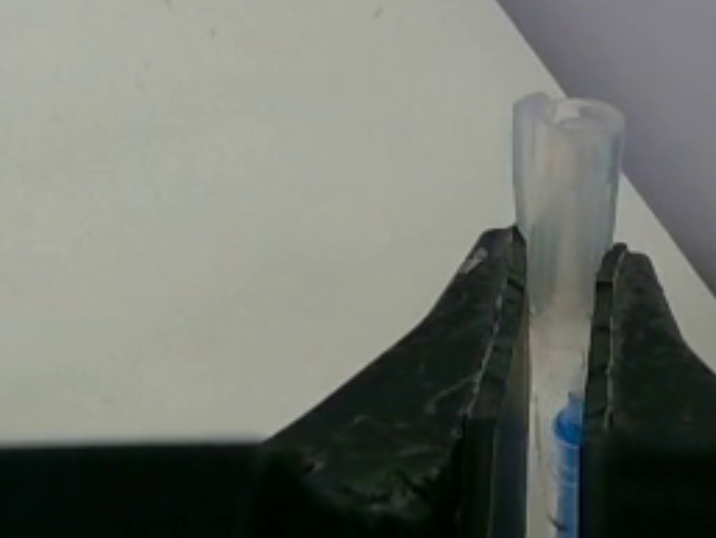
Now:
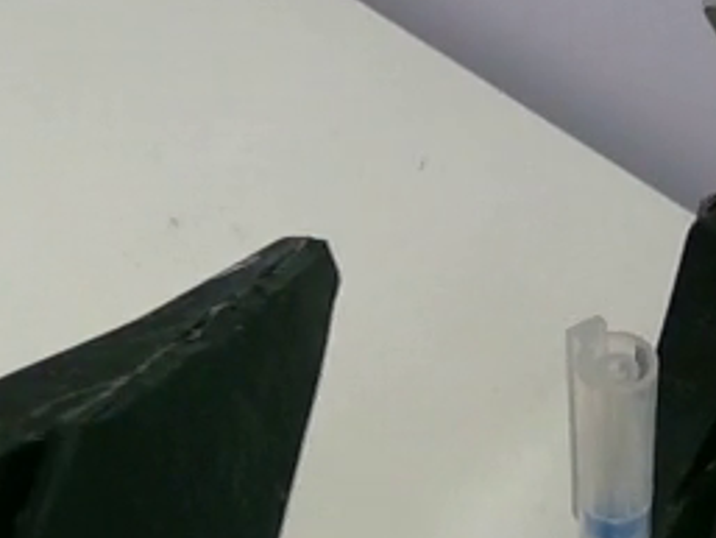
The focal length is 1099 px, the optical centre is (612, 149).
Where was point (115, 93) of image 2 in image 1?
out of view
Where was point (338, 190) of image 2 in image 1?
[285, 4]
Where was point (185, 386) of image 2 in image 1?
on the gripper
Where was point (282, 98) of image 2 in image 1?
out of view
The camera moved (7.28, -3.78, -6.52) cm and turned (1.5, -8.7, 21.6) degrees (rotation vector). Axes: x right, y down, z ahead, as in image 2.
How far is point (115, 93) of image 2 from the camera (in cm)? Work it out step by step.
In image 1: out of view, so can't triangulate
Depth ~ 72.4 cm
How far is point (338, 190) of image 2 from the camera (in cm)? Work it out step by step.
In image 1: (285, 4)
Lens distortion: small
Corrected for the turn = (285, 4) rotated by (-1.5, 8.7, -21.6) degrees = (433, 132)
Parallax in x = 433 - 338 = 95 px
Pixels from centre = 433 - 612 = -179 px
Depth = (focal length * move right - pixels from centre * move ahead) / parallax = (1099 * 7.28 - (-179) * (-6.52)) / 95 = (8000.72 - 1167.08) / 95 = 6833.64 / 95 = 71.9 cm
